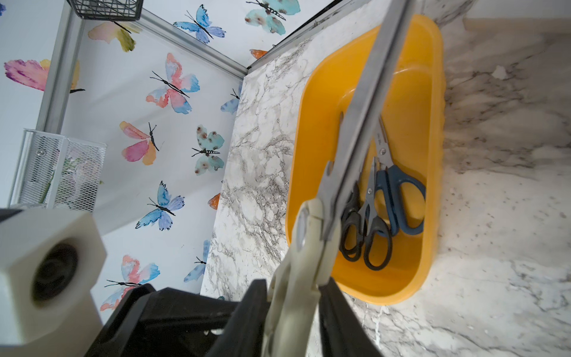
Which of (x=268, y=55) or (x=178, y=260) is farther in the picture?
(x=178, y=260)

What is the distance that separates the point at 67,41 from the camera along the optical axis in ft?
1.390

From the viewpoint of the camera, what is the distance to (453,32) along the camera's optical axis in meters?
0.208

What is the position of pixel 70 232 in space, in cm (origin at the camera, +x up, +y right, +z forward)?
(-1.7, -7.2, 6.6)

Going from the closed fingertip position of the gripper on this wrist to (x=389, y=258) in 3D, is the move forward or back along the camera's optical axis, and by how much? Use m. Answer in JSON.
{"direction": "forward", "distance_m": 0.112}

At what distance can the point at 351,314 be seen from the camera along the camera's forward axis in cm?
7.0

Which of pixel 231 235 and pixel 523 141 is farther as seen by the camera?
pixel 231 235

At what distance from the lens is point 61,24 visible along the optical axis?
0.415m

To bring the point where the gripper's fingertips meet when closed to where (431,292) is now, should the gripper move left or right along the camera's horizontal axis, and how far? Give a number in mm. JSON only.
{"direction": "right", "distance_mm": 136}

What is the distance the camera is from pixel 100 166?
0.398m

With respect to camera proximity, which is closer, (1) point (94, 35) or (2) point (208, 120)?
(1) point (94, 35)

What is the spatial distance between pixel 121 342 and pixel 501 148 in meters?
0.289

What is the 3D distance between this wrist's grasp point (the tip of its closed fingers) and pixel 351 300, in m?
0.196

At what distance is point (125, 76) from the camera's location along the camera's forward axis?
1.708 ft

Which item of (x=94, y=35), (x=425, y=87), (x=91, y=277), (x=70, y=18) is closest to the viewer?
(x=91, y=277)

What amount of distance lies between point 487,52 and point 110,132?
728 mm

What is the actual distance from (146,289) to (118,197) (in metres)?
0.553

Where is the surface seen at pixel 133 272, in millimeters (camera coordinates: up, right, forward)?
(-262, -449, 587)

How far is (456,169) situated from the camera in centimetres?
18.8

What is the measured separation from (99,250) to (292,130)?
347 millimetres

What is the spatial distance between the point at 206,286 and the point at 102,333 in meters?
0.566

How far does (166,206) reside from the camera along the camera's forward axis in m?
0.619

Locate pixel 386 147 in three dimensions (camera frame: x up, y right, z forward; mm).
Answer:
(33, 119, 237)

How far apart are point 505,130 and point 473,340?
16.4 centimetres

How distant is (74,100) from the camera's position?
0.470 metres

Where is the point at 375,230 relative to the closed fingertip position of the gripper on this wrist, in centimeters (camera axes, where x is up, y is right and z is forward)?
(-0.5, 9.8, 12.8)

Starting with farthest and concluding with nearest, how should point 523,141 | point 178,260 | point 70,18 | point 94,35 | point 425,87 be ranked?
1. point 178,260
2. point 94,35
3. point 70,18
4. point 425,87
5. point 523,141
